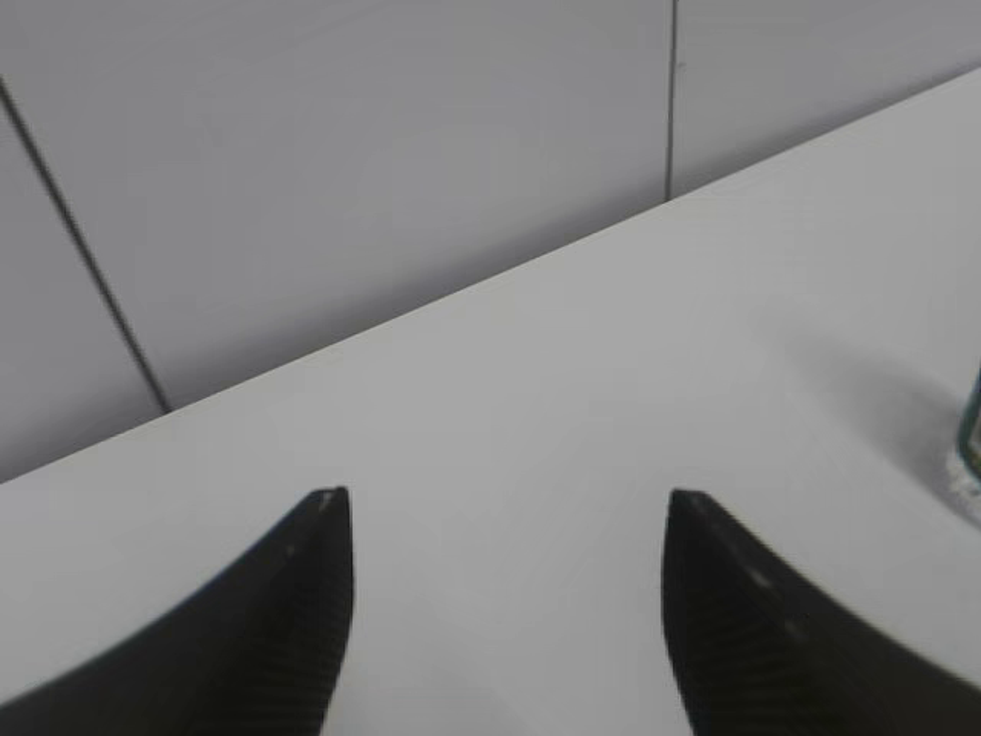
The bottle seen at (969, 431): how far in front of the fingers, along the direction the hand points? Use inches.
7.5 in in the pointing direction.

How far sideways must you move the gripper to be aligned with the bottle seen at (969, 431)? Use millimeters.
Maybe 200 mm to the right.

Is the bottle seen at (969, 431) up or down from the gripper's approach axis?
Go down.

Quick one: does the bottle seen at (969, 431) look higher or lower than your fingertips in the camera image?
In the camera image, the bottle seen at (969, 431) appears higher than the fingertips.

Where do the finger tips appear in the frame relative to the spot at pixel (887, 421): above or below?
The finger tips appear below the spot at pixel (887, 421) in the frame.

